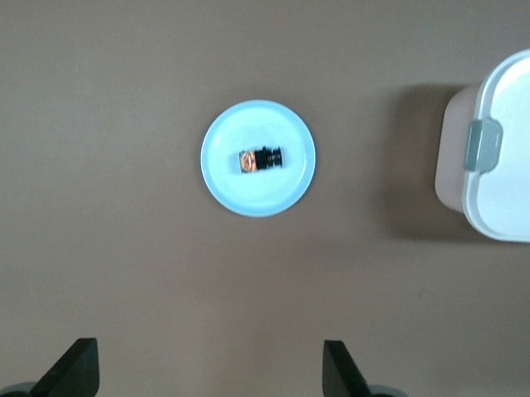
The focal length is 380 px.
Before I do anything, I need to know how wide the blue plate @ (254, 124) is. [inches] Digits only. 7.2
